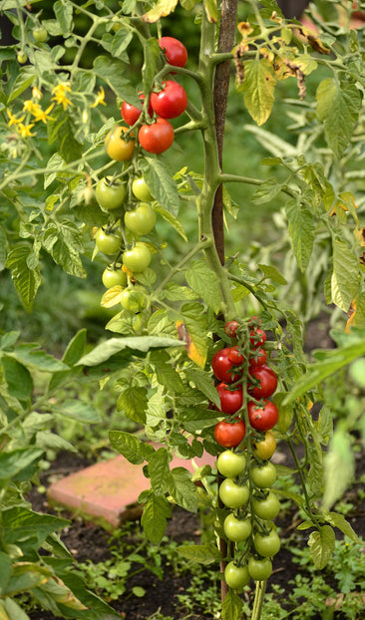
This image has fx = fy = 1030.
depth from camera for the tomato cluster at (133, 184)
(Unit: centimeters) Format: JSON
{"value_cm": 79.7}

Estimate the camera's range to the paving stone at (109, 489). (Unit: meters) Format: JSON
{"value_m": 1.385}

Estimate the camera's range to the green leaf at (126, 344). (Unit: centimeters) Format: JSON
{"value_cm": 72.5}

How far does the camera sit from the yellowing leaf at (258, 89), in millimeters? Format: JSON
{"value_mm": 812}

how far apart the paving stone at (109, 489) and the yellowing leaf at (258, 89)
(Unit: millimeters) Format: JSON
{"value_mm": 727}

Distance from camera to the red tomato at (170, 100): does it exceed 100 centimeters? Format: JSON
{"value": false}

